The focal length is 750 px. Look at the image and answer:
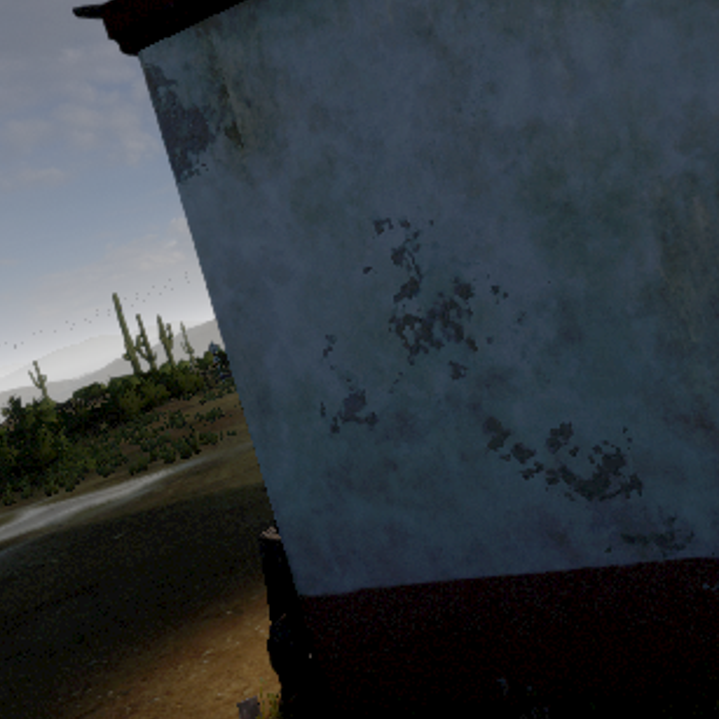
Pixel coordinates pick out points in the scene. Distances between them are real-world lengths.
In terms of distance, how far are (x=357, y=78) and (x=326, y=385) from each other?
159 cm

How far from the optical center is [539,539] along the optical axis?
3680mm

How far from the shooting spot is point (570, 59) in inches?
123

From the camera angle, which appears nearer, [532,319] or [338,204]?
[532,319]

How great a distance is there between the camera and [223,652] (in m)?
6.49

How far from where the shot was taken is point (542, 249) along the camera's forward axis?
3365mm

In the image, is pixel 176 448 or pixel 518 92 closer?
pixel 518 92

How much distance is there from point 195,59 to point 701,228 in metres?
2.76

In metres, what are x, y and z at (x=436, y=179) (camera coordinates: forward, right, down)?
(3.56, 0.39, -0.87)

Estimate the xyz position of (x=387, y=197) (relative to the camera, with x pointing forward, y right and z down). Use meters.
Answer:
(3.71, 0.16, -0.81)

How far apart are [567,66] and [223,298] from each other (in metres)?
2.25

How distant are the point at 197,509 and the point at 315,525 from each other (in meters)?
10.1

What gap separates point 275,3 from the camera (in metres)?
3.80

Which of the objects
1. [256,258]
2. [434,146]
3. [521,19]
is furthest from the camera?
[256,258]

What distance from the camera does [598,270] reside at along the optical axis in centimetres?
325

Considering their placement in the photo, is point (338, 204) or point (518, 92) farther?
point (338, 204)

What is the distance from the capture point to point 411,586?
162 inches

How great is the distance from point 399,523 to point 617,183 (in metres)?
2.10

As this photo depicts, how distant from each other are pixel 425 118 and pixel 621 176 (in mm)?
989

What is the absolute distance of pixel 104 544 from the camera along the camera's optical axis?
535 inches

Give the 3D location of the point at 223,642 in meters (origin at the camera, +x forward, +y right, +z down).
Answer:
(6.69, -1.07, 2.35)

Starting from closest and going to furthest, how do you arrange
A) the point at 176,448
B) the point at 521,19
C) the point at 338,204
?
the point at 521,19, the point at 338,204, the point at 176,448

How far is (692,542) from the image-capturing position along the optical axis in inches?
130
